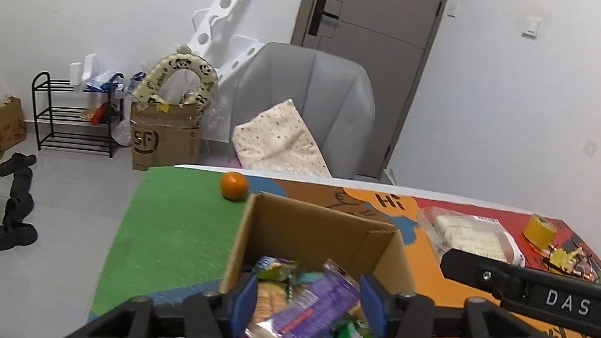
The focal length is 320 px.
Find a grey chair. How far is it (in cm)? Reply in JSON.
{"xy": [304, 98], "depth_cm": 107.3}
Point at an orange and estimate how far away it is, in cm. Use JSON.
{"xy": [235, 186], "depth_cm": 46.2}
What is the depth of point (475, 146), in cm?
140.3
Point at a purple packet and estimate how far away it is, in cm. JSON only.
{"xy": [312, 311], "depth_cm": 25.9}
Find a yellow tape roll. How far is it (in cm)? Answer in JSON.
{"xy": [538, 228], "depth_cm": 59.9}
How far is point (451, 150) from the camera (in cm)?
158.9
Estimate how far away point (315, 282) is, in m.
0.291
